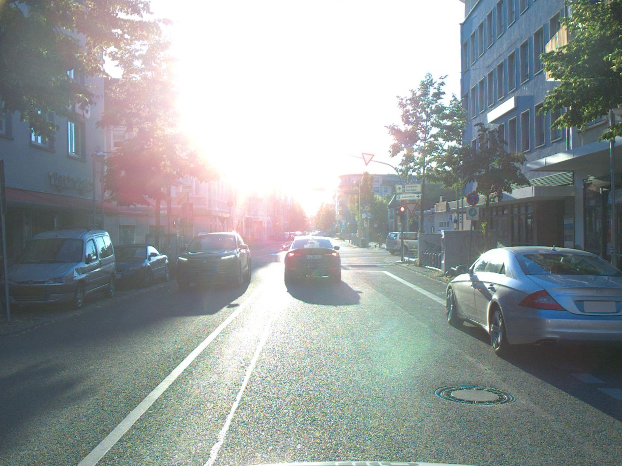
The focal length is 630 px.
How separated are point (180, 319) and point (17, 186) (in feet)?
41.5

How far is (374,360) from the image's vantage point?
7694 mm

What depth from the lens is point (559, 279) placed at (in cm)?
744

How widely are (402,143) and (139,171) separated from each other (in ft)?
43.0

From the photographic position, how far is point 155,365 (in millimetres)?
7432

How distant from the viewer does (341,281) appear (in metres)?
20.8

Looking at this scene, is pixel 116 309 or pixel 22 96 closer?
pixel 22 96

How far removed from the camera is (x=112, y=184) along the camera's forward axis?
87.1 feet

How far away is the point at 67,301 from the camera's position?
1393 cm

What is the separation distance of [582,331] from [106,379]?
5189 mm

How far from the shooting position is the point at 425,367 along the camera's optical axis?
731 centimetres

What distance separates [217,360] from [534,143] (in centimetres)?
2309

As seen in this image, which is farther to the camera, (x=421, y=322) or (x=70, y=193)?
(x=70, y=193)

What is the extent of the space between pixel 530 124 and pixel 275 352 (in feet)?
75.2

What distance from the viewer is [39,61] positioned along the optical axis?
11.0 meters

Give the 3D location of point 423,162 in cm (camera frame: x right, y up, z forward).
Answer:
(566, 341, 3140)

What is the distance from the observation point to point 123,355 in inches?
321

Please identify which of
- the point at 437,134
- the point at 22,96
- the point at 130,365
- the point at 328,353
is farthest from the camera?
the point at 437,134

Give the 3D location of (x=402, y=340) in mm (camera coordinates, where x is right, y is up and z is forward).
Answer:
(1356, -1508, 9203)

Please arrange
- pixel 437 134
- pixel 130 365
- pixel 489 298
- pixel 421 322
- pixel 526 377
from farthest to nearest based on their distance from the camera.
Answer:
pixel 437 134 → pixel 421 322 → pixel 489 298 → pixel 130 365 → pixel 526 377

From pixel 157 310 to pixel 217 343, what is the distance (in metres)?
5.12

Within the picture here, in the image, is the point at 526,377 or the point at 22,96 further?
the point at 22,96

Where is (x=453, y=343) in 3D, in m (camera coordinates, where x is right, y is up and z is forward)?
(2.06, -1.52, 9.04)
